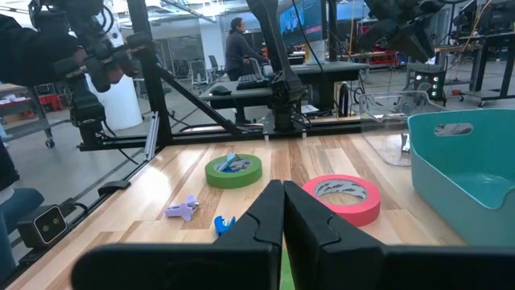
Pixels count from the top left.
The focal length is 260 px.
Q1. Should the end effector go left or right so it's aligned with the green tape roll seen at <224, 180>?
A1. left

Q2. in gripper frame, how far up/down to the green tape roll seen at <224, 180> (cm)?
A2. down 18.5

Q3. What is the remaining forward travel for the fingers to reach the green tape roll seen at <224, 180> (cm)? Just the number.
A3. 35.4

